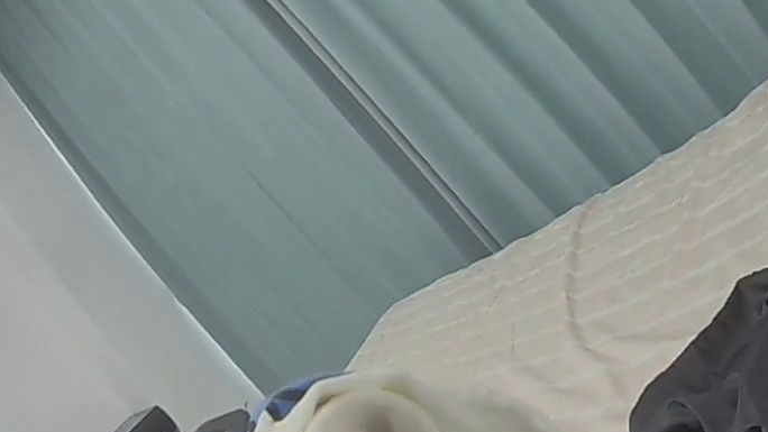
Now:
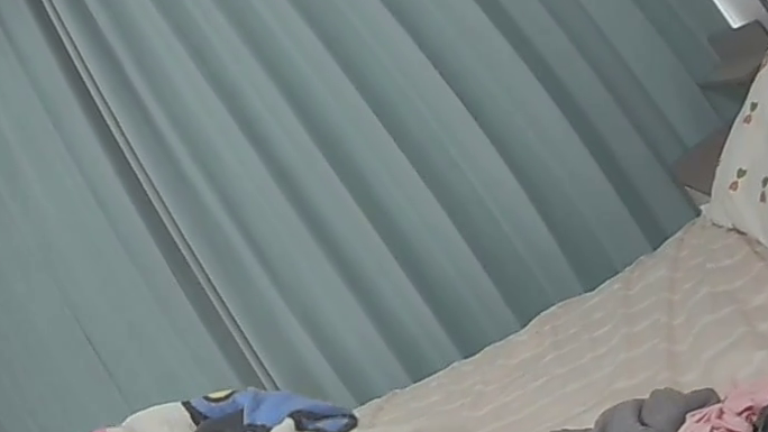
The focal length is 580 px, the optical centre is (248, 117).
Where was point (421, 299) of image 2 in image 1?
[608, 92]
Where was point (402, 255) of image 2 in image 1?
[581, 47]
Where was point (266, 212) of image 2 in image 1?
[426, 26]
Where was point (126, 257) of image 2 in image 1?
[287, 101]
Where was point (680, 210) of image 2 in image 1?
out of view
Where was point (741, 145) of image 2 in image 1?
out of view
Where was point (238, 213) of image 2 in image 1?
[396, 32]
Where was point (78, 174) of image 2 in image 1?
[219, 28]
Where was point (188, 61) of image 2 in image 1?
out of view
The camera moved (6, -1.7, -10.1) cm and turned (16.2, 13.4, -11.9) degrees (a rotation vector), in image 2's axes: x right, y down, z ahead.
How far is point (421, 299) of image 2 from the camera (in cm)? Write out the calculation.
Match in image 1: (608, 92)
Lens distortion: too large to triangulate
Depth ≈ 157.7 cm
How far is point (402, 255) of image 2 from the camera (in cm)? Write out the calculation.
Match in image 1: (581, 47)
Lens distortion: too large to triangulate
Depth ≈ 160.0 cm
